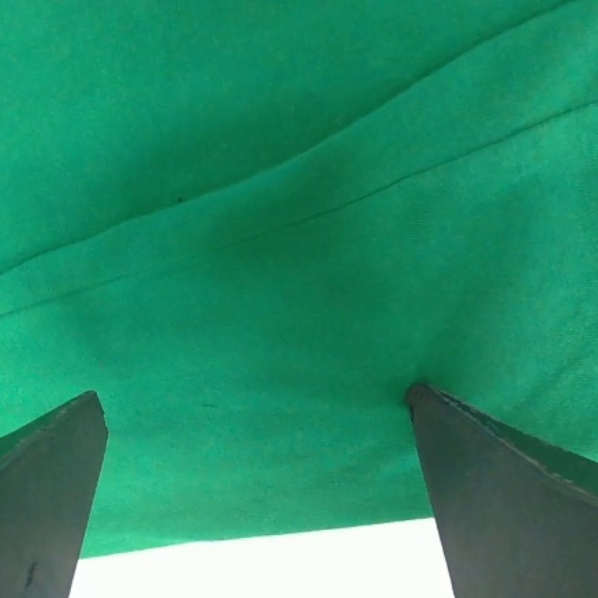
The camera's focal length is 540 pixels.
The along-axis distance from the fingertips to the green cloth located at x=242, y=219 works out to three centimetres.
